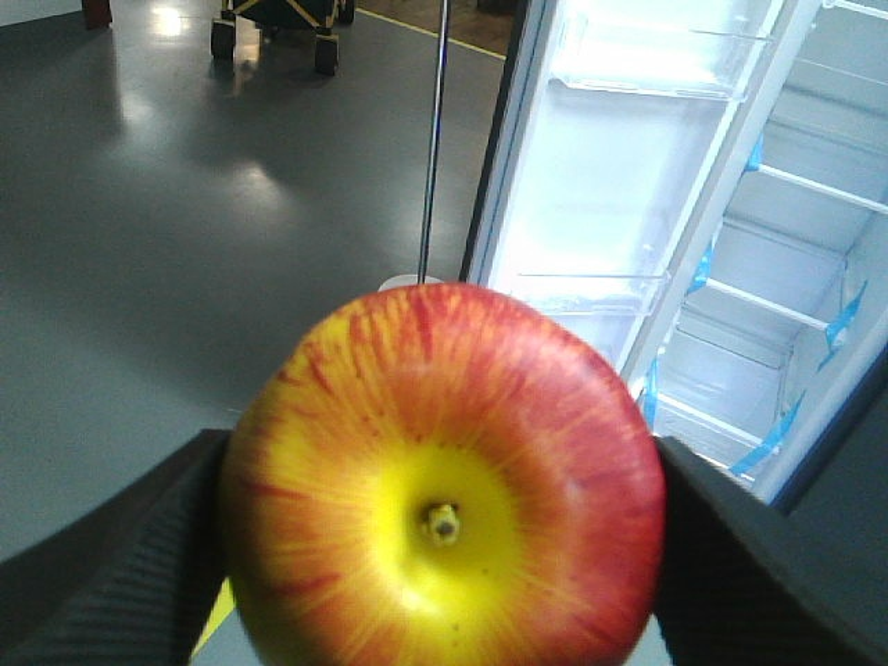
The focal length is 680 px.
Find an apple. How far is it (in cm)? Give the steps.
Pixel: (441, 496)
Endpoints: (221, 474), (661, 474)
Size in pixels = 661 − 221 = 440 px
True size ≈ 6.4 cm
Distance = focal length × true size / size in pixels = 680 × 6.4 / 440 = 9.9 cm
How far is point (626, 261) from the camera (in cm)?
118.0
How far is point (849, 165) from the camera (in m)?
1.458
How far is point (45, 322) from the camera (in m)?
1.922
